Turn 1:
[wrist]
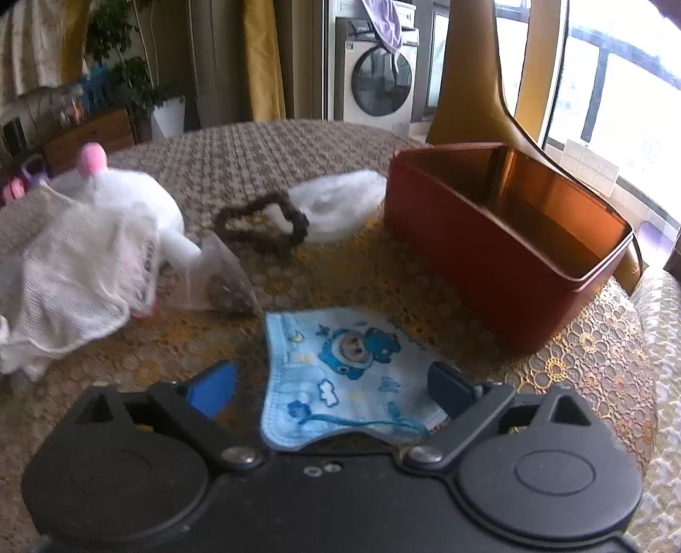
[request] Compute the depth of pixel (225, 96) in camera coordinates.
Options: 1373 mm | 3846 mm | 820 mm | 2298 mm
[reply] 1373 mm
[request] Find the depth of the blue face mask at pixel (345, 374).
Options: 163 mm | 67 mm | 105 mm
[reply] 163 mm
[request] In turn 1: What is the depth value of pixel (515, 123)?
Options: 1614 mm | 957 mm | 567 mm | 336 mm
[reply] 567 mm
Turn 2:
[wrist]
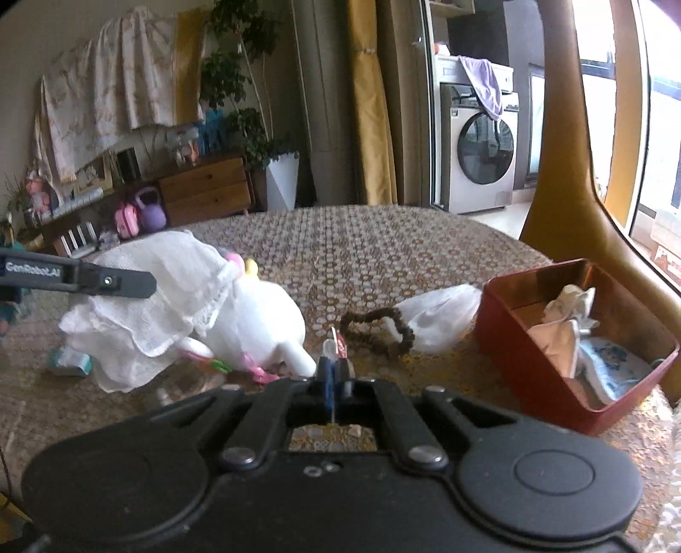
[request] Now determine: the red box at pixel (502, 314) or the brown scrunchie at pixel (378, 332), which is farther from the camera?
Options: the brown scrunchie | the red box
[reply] the brown scrunchie
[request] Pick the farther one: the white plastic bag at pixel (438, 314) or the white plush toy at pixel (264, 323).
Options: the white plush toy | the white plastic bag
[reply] the white plastic bag
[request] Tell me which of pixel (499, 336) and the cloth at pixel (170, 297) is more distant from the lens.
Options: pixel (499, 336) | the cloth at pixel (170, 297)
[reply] pixel (499, 336)
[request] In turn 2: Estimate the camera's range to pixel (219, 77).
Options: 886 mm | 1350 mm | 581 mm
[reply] 1350 mm
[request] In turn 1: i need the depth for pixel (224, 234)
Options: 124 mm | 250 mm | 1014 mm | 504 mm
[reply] 250 mm
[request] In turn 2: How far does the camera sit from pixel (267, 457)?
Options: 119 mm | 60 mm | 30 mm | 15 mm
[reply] 60 mm
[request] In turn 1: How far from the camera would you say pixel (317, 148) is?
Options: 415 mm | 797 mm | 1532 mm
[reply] 415 mm
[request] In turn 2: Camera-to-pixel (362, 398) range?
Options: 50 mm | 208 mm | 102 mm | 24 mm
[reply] 102 mm
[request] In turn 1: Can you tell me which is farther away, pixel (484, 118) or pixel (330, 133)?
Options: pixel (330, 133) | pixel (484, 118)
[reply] pixel (484, 118)
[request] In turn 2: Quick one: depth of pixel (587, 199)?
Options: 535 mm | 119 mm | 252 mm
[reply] 535 mm
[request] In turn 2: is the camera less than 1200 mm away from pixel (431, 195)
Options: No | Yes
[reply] No
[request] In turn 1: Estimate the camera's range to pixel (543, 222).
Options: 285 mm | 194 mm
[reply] 285 mm
